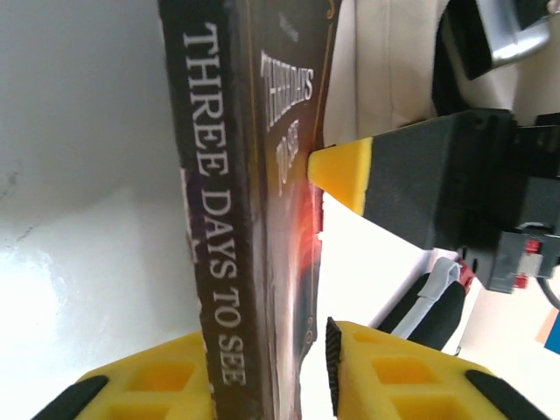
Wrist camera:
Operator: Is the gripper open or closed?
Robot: The gripper is partly open, with its yellow fingers apart around a book.
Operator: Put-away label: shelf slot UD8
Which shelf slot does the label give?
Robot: The label gives shelf slot UD8.
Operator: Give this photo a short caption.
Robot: Yellow gripper fingers around a dark book
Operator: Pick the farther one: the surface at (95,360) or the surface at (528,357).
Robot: The surface at (528,357)
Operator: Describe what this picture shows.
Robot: A gripper with yellow fingers is around a dark book titled "Three Days to See" above a pale grey surface, with black equipment on the right.
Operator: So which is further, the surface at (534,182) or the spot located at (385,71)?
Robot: The spot located at (385,71)
